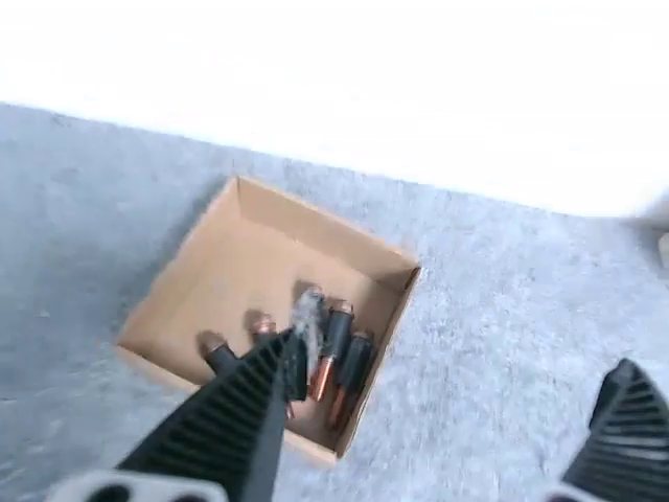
What distance is pixel <176, 104> from the camera at? In mm, please. Just the number.
392
Tell which is farther away: pixel <516, 51> or pixel <447, 207>.
pixel <447, 207>
Tell me whether pixel <295, 64> is closer to the camera than pixel <553, 188>.
yep
What distance is pixel <230, 214> from the camera at? In mm, please. Just the number.
369
What's the depth of pixel <223, 272> in this frame? In mm, please. Just the number.
365
how far between pixel <223, 272> and pixel <447, 207>
In mm, please. Just the number.
206
